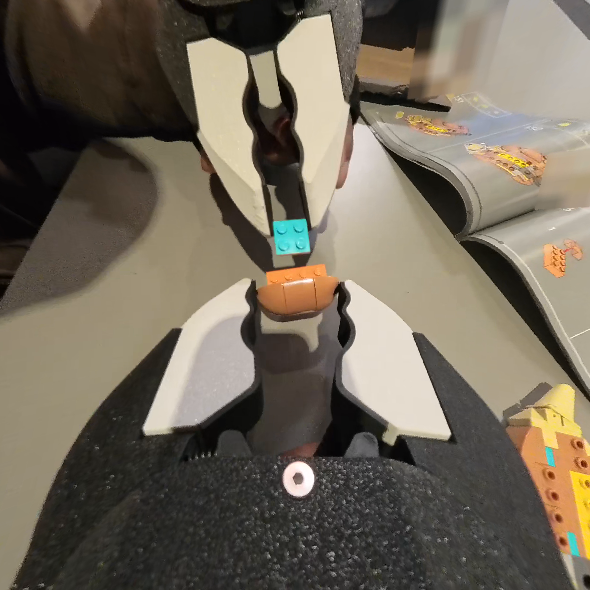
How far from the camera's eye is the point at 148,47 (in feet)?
0.64

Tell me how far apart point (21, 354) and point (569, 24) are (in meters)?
0.69

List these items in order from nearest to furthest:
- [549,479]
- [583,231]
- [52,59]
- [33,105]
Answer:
[549,479]
[583,231]
[52,59]
[33,105]

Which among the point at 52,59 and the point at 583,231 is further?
the point at 52,59

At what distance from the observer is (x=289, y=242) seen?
121 mm

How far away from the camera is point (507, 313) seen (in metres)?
0.17

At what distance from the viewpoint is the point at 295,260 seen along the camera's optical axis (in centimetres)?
19.2

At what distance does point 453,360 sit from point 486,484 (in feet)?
0.40

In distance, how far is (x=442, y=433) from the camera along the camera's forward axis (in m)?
0.06

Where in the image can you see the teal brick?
(291, 237)

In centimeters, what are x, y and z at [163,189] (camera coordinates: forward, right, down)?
(22.4, -11.2, -8.9)

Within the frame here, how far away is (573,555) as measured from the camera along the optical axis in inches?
4.15

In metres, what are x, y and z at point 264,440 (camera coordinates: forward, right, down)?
(0.142, -0.017, 0.081)

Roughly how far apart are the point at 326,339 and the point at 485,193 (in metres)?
0.15

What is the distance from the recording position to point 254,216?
12.0cm

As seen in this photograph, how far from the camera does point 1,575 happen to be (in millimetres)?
119

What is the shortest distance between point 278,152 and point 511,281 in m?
0.19

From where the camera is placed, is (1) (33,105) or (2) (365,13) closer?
(1) (33,105)
